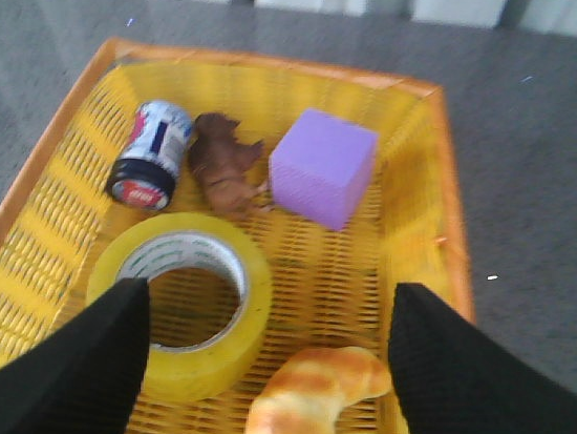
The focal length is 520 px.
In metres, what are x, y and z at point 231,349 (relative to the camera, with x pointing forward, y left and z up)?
(0.302, 0.033, -0.076)

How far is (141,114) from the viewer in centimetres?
40.0

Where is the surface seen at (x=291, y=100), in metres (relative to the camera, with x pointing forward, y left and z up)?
(0.439, -0.002, 0.100)

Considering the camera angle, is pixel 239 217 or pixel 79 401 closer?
pixel 79 401

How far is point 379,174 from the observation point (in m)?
0.44

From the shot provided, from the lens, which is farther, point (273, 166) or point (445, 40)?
point (445, 40)

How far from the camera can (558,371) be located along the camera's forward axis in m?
0.37

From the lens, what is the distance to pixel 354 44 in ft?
1.86

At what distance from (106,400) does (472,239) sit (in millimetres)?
395

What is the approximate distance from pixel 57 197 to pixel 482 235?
32.9 centimetres

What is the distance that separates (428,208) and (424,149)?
0.189 feet

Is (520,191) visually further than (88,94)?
Yes

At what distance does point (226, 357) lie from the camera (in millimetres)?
299

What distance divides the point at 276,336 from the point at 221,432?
69 millimetres

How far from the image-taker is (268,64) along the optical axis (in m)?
0.43

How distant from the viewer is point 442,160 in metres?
0.39

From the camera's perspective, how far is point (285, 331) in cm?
36.3

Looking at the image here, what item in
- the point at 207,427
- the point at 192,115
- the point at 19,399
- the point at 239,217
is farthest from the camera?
the point at 192,115

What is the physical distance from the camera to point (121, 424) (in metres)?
0.08

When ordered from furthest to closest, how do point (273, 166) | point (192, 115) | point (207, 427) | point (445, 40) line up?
1. point (445, 40)
2. point (192, 115)
3. point (273, 166)
4. point (207, 427)

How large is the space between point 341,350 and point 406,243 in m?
0.10

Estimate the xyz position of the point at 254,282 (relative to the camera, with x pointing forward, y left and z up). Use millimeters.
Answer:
(327, 22, -41)

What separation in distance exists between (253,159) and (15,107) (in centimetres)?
24.3
